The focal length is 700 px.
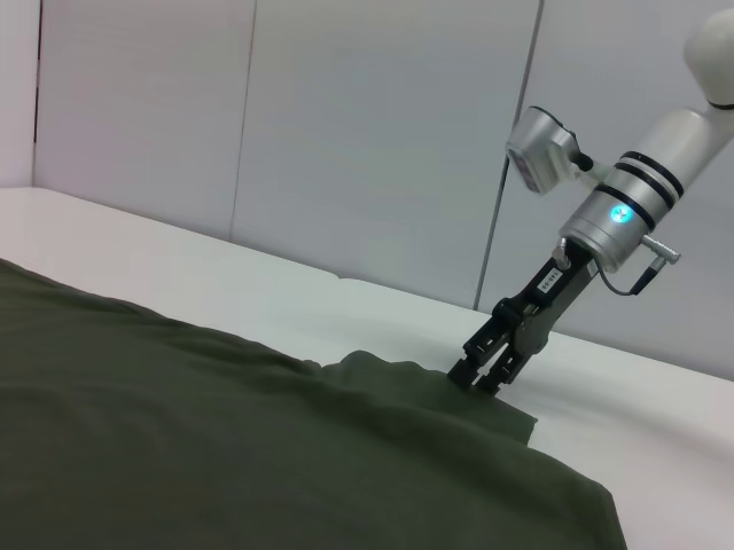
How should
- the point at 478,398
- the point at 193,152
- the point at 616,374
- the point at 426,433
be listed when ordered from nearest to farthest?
the point at 426,433 → the point at 478,398 → the point at 616,374 → the point at 193,152

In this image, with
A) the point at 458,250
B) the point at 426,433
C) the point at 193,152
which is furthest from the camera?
the point at 193,152

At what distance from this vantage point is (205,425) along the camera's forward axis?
0.481m

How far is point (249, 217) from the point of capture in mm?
1016

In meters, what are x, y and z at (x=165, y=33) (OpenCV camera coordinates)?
(-0.278, -0.354, 1.011)

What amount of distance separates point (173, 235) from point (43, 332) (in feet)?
1.408

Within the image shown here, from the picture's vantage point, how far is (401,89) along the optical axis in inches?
35.03

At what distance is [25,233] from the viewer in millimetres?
887

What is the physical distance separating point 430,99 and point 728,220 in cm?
36.9

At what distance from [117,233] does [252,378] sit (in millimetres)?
494

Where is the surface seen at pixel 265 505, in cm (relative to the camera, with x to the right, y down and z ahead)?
(-5.4, 13.0, 40.3)

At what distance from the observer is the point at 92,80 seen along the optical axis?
1074 millimetres

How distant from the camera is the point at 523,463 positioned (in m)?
0.477

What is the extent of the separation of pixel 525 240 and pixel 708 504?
41.8cm

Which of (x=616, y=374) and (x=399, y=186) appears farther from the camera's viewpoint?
(x=399, y=186)

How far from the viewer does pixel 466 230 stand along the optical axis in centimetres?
88.6

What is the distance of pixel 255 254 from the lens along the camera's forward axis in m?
0.988

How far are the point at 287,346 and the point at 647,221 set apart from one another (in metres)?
0.331

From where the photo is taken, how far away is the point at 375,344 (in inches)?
27.82

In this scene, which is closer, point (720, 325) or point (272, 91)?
point (720, 325)

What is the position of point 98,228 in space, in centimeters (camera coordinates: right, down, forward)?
(-35.9, -7.1, 96.7)

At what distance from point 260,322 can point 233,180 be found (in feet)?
1.205

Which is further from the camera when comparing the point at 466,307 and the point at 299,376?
the point at 466,307
